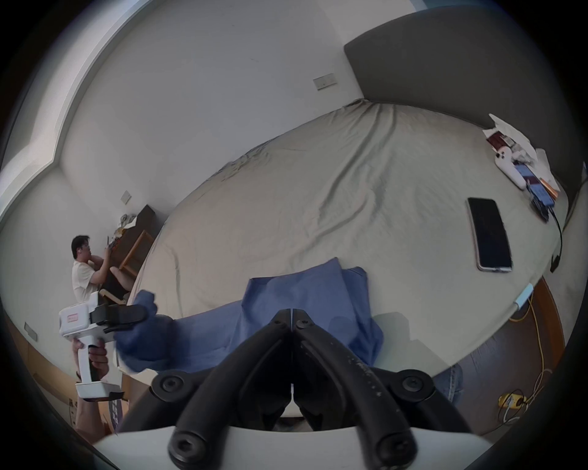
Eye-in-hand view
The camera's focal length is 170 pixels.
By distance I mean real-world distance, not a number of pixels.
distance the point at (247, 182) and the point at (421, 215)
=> About 71.8 cm
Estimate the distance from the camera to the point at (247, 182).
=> About 77.7 cm
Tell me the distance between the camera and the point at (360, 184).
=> About 39.6 cm
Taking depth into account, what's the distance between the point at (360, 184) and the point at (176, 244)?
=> About 83.9 cm
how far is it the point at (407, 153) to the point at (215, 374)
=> About 57.1 cm
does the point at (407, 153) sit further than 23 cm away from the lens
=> Yep
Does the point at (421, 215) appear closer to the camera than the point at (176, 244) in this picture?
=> Yep
